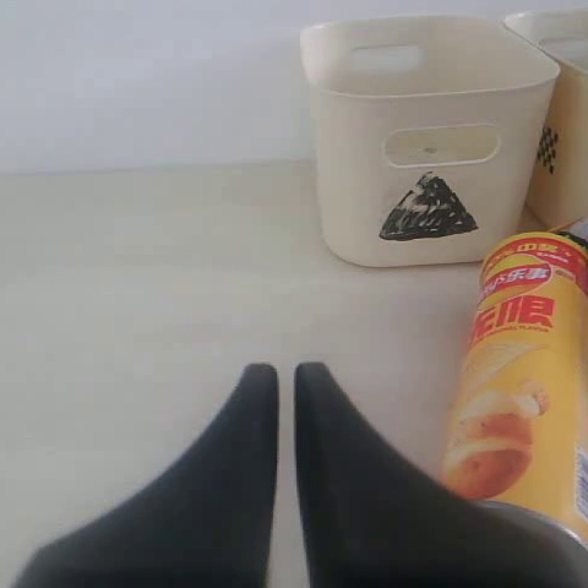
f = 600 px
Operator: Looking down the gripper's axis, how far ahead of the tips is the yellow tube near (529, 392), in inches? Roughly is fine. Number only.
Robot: 5
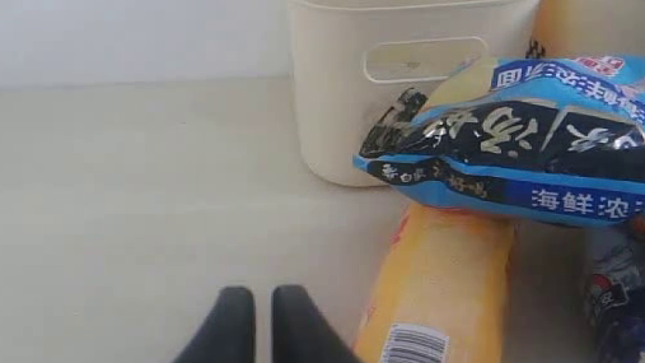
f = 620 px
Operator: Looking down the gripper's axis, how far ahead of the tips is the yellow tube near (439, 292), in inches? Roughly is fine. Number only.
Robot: 6
